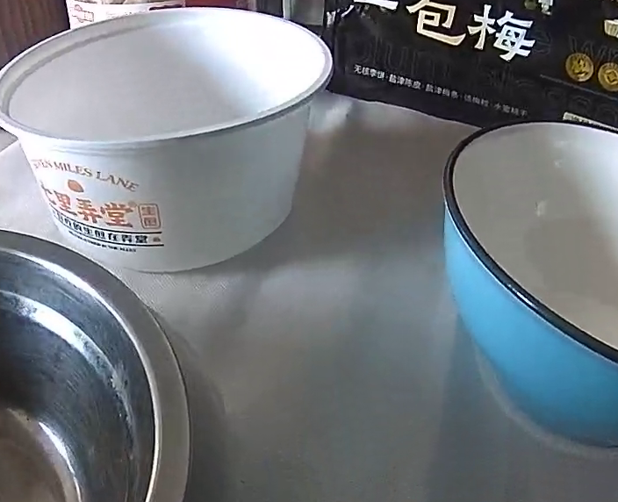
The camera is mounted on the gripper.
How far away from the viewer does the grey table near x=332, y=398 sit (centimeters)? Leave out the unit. 23.0
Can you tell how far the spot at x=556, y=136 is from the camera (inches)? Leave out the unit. 10.1
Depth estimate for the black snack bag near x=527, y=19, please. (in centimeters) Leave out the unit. 35.9
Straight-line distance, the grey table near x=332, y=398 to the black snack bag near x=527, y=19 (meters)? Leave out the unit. 0.262
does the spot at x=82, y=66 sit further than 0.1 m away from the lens yes
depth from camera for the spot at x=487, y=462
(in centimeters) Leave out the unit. 21.0
